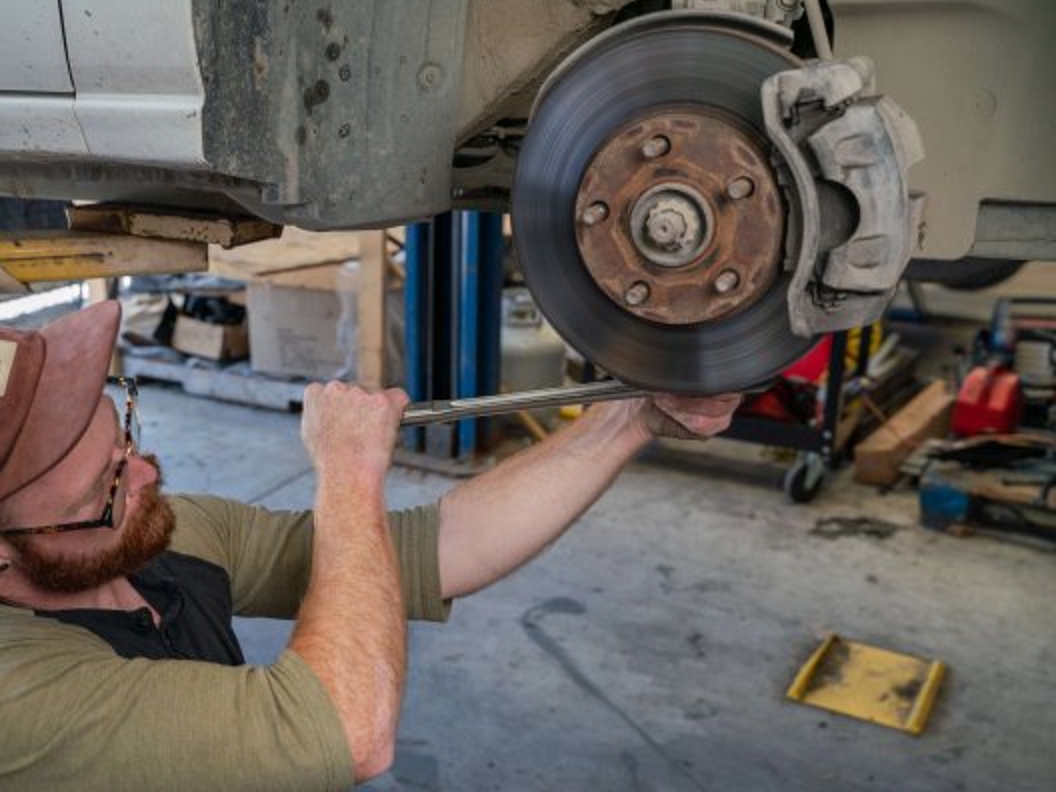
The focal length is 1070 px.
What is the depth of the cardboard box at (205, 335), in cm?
473.8
